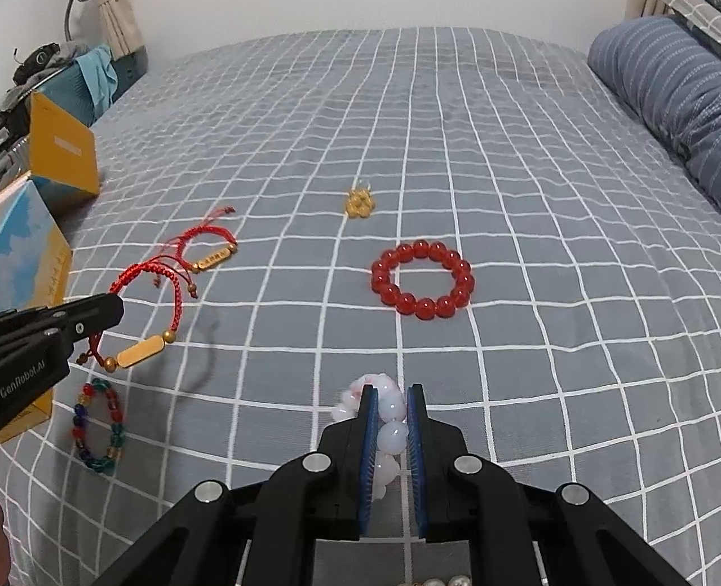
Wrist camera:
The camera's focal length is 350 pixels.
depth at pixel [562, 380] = 18.5cm.
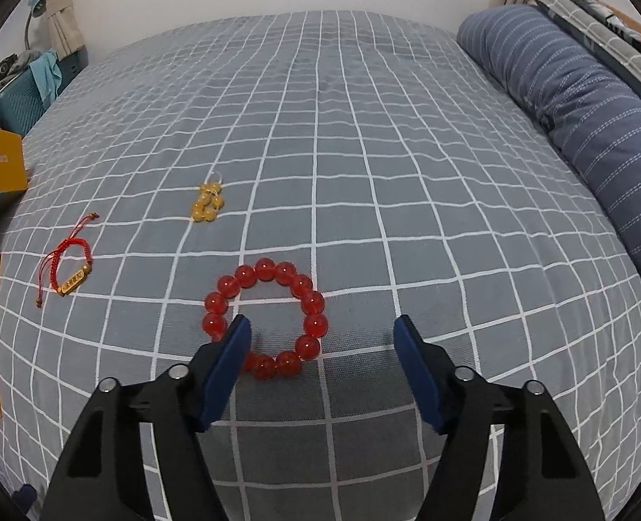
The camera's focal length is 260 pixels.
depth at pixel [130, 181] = 21.7cm.
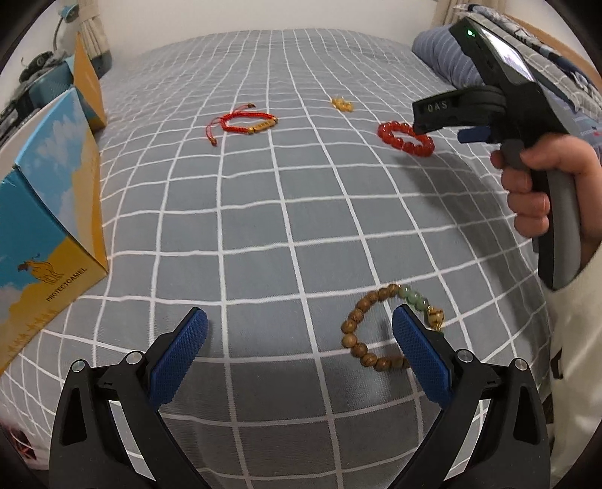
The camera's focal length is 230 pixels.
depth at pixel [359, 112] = 28.0cm.
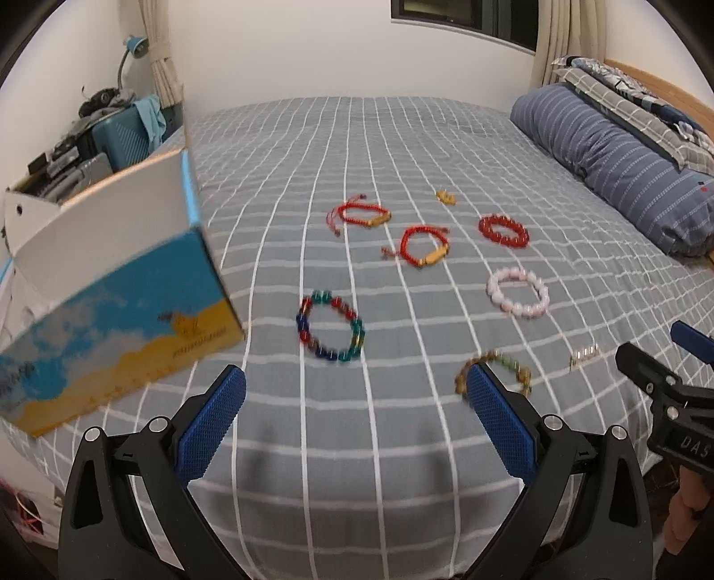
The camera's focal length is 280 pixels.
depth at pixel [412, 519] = 12.4cm.
